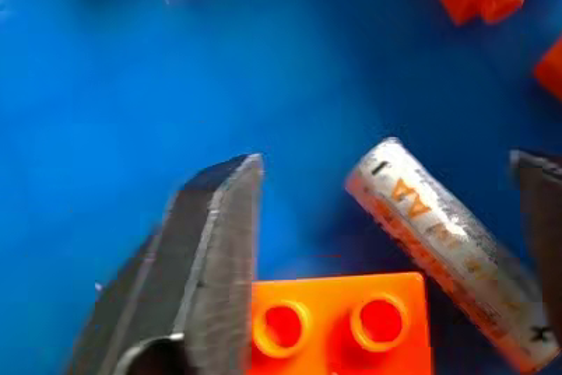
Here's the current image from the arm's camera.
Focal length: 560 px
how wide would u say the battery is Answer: roughly 0.014 m
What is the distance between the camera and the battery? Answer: roughly 0.102 m
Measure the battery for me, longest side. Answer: roughly 0.049 m
